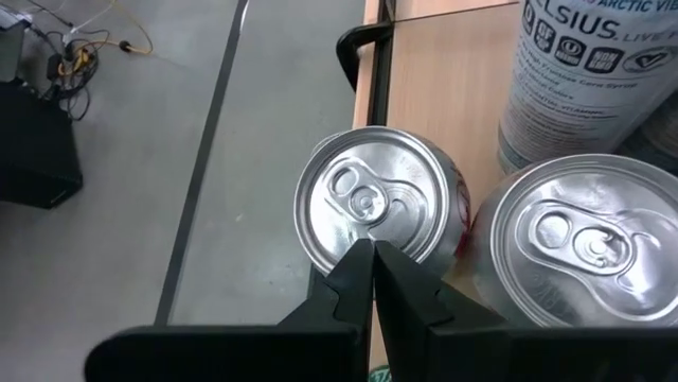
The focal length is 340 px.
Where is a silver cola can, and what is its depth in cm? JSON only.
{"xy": [382, 191], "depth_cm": 11.8}
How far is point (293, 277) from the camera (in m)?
1.328
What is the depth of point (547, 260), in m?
0.091
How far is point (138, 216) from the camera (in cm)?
166.8
